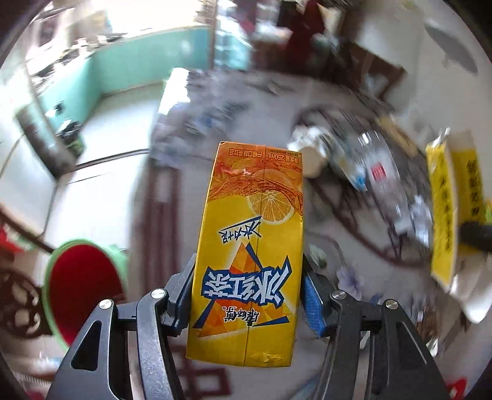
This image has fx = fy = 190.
Operator: Give your best guess for how wide the orange-yellow drink carton is.
[A] 3.0cm
[B] 5.5cm
Robot: B
